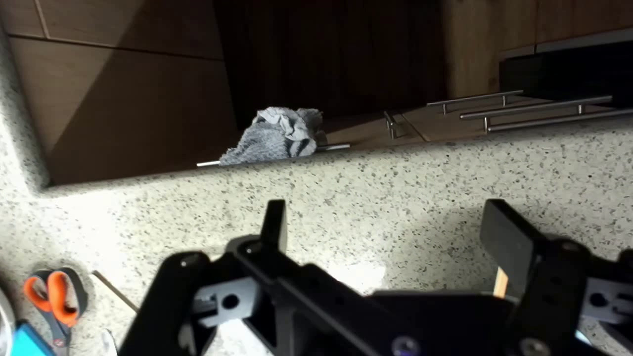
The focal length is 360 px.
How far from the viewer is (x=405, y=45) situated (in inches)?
43.76

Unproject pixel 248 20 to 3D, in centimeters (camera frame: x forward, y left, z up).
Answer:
(113.5, 22.1, 49.6)

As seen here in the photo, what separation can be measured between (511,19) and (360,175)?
0.98m

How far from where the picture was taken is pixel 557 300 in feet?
0.28

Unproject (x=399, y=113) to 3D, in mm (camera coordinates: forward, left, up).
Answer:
(968, -215, 175)

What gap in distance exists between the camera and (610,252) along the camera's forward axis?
0.36 meters

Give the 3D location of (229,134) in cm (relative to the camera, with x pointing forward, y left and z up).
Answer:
(107.9, 26.6, 13.1)

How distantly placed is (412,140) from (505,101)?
1.261 ft

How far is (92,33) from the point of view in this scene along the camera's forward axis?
56.9cm

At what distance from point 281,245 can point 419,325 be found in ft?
0.21

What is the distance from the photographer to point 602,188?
0.34m

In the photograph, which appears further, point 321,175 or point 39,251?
point 39,251

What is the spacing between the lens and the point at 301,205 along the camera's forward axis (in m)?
0.39

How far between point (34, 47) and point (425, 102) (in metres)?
0.98

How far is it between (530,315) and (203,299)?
8.2 cm

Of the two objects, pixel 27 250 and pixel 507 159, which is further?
pixel 27 250

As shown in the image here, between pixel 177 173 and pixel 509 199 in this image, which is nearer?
pixel 509 199

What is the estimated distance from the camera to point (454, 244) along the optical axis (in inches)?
14.75

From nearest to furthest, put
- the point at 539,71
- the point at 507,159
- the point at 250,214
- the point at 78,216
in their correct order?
1. the point at 507,159
2. the point at 250,214
3. the point at 78,216
4. the point at 539,71

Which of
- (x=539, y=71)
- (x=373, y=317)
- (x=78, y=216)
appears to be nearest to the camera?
(x=373, y=317)

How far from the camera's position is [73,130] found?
1.679ft

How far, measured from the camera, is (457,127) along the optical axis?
60.4cm

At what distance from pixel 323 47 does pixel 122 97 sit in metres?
0.68
